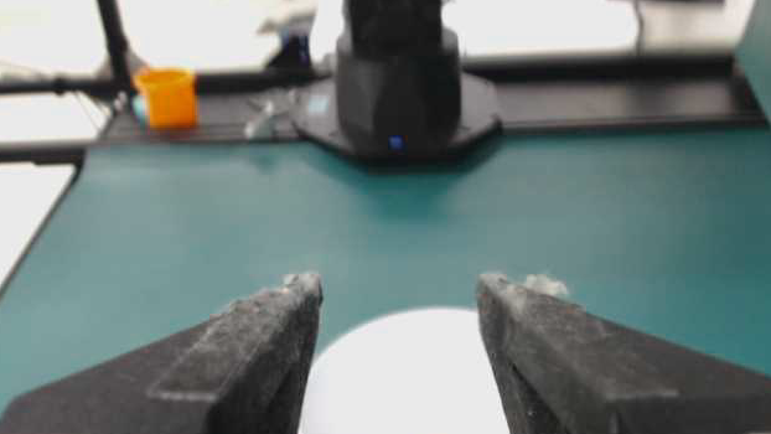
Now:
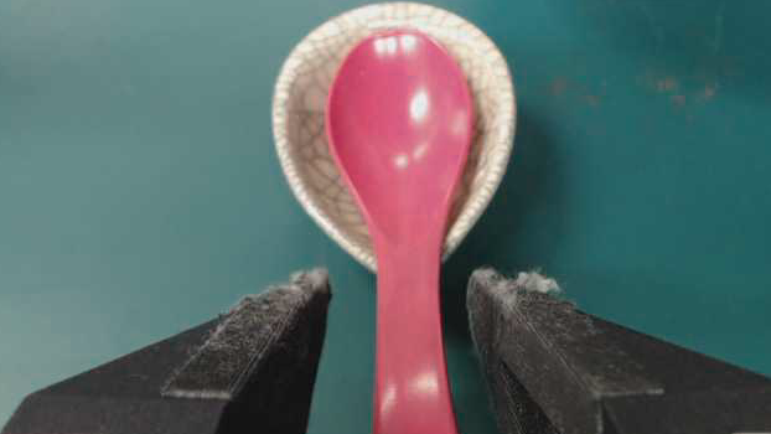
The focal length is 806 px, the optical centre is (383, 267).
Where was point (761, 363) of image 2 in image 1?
out of view
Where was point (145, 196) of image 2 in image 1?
out of view
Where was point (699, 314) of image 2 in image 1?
out of view
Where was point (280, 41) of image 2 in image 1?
out of view
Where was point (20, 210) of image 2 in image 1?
out of view
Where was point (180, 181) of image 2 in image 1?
out of view
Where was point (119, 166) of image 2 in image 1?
out of view
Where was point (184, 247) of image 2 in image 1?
out of view
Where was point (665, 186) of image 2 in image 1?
out of view
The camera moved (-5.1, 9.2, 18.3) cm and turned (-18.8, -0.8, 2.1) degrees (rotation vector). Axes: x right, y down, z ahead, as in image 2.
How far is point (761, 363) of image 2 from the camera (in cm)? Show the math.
Match in image 1: out of view, so can't triangulate
Estimated depth: about 20.0 cm
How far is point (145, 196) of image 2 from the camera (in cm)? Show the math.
Match in image 1: out of view, so can't triangulate
Estimated depth: about 24.5 cm
